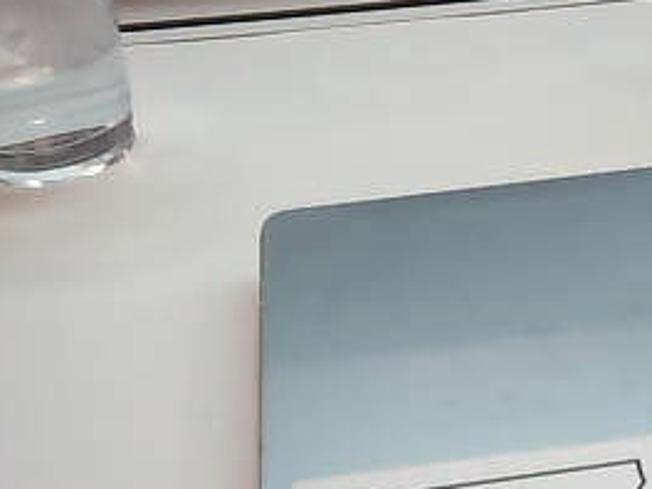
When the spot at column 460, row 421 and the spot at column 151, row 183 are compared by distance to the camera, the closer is the spot at column 460, row 421.
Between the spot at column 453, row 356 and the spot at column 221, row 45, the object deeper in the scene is the spot at column 221, row 45.
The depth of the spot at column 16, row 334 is 377mm.
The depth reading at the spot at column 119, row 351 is 362mm.
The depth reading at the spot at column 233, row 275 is 392mm.
